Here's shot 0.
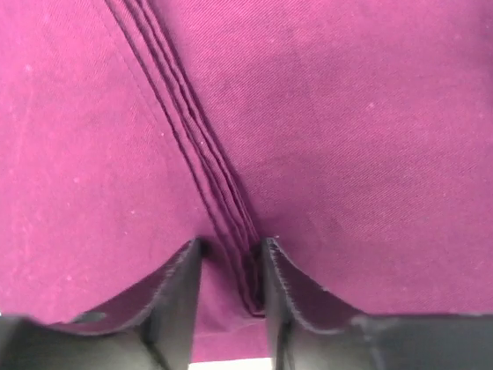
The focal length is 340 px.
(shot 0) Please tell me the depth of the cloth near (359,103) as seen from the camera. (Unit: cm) 12.3 cm.
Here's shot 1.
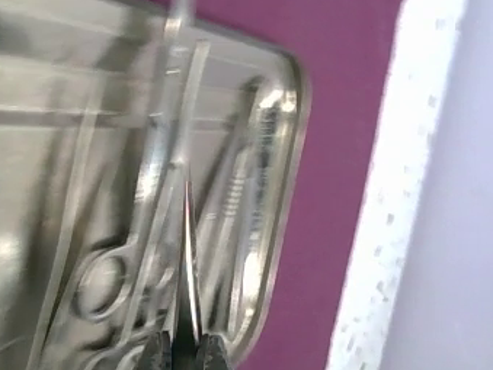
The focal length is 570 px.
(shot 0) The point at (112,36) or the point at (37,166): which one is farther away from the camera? The point at (37,166).
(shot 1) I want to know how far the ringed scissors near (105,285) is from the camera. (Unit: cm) 19.8 cm.
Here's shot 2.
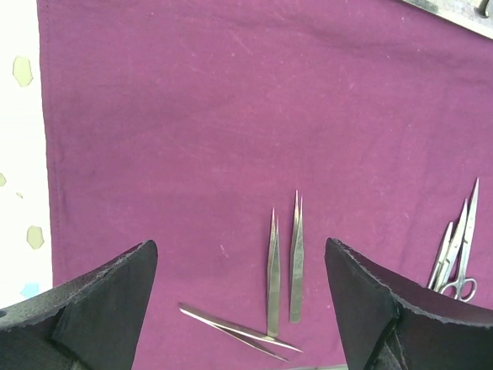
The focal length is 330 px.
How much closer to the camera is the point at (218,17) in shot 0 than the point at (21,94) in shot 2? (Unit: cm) 10.5 cm.
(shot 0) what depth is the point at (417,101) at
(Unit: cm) 12.0 cm.
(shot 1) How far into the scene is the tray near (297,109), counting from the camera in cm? 30.7 cm.
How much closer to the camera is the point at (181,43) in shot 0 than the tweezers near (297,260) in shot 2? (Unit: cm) 16.4 cm.
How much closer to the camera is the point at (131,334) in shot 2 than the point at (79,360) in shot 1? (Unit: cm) 7.6 cm.
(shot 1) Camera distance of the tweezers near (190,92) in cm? 22.0 cm.
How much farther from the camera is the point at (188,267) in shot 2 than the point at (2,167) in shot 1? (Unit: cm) 12.6 cm.
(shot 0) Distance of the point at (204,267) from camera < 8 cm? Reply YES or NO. NO.
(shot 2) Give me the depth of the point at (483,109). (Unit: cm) 28.3 cm.
